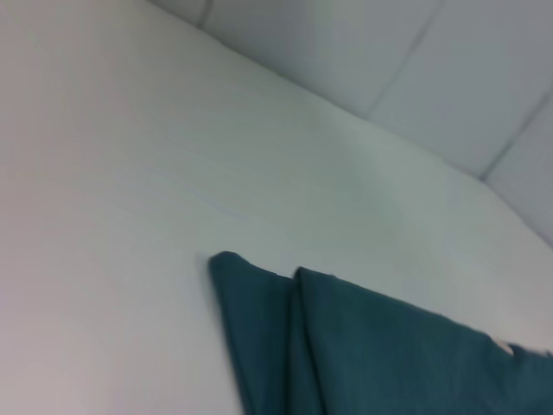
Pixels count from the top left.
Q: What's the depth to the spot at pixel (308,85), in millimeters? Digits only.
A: 1064
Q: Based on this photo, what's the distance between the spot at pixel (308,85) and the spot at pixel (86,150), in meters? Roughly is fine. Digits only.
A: 0.72
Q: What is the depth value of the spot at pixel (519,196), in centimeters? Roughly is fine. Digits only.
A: 124
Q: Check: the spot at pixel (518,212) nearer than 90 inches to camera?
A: yep
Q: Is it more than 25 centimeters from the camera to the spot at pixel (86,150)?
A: yep
